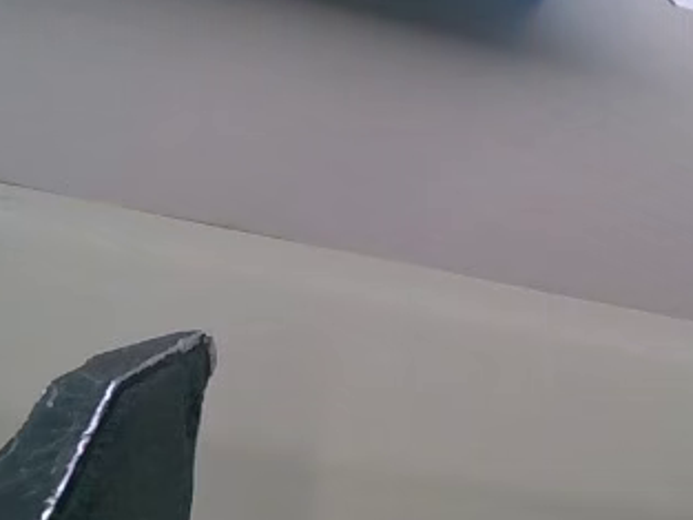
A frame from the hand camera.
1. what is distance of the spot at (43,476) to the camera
Around 68 mm
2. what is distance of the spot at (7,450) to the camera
Around 73 mm
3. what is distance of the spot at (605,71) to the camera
Around 358 mm
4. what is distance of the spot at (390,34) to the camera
Around 319 mm
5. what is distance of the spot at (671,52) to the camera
Around 398 mm
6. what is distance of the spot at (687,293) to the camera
Around 250 mm
